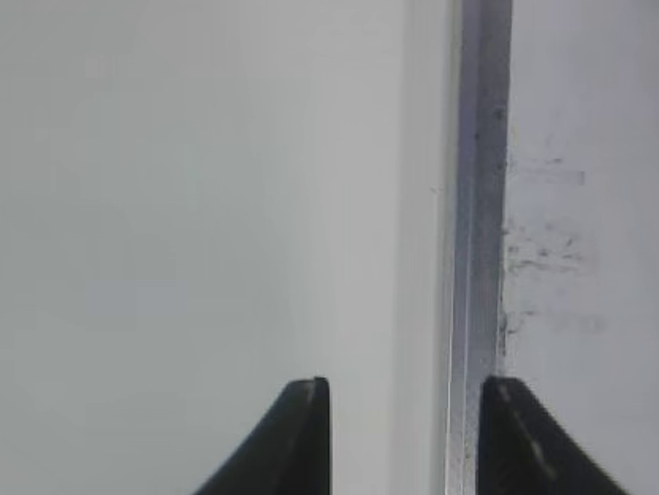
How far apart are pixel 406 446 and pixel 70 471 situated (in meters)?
0.110

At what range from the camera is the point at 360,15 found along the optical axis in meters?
0.255

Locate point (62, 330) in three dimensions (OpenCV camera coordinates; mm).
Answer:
(-85, 27, 261)

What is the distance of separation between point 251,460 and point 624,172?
198 millimetres

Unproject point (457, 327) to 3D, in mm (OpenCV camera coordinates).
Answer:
(42, 27, 256)

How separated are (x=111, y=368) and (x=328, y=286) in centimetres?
7.5

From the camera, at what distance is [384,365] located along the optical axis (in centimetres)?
26.2

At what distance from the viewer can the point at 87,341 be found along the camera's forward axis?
0.261m

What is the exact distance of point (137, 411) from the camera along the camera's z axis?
0.861 feet

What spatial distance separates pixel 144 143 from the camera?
0.257 meters

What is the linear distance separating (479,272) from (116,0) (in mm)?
145

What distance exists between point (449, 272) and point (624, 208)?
62mm

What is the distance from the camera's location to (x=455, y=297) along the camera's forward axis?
10.08 inches

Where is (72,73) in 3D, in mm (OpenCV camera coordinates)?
(-81, -55, 255)

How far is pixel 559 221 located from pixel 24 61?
0.179m

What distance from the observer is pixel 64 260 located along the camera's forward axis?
25.9cm

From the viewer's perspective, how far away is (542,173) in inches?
9.88

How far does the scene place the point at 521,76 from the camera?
0.249 m
